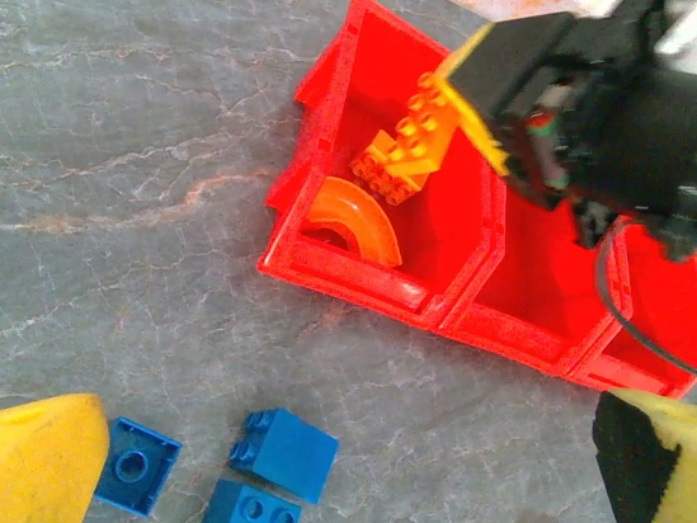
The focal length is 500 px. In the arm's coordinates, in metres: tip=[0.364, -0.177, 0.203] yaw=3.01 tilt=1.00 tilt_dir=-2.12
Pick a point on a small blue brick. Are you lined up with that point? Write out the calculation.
Small blue brick: at (141, 458)
Spot straight below the gripper: (152, 440)
Error right in the picture ≈ -0.003 m
Error up in the picture ≈ -0.007 m
Picture right, in the arm's axes = (cos(yaw), sin(yaw)) = (cos(3.01), sin(3.01)) = (-0.991, 0.131)
Picture up, in the arm's axes = (-sin(yaw), cos(yaw)) = (-0.131, -0.991)
Move = error right × picture right + error up × picture up = -0.003 × (-0.991, 0.131) + (-0.007) × (-0.131, -0.991) = (0.004, 0.007) m
Target = tip + move = (0.364, -0.177) + (0.004, 0.007) = (0.368, -0.170) m
Length of the move = √(0.004² + 0.007²) = 0.008 m
Lined up (within 0.02 m)? 0.008 < 0.02, so yes
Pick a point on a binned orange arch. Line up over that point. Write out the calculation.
Binned orange arch: at (342, 208)
Spot straight below the gripper: (152, 440)
Error right in the picture ≈ 0.097 m
Error up in the picture ≈ 0.142 m
Picture right, in the arm's axes = (cos(yaw), sin(yaw)) = (cos(3.01), sin(3.01)) = (-0.991, 0.131)
Picture up, in the arm's axes = (-sin(yaw), cos(yaw)) = (-0.131, -0.991)
Move = error right × picture right + error up × picture up = 0.097 × (-0.991, 0.131) + 0.142 × (-0.131, -0.991) = (-0.115, -0.128) m
Target = tip + move = (0.364, -0.177) + (-0.115, -0.128) = (0.249, -0.305) m
Length of the move = √((-0.115)² + (-0.128)²) = 0.172 m
Lined up to begin with (within 0.02 m)? 0.172 ≥ 0.02, so no
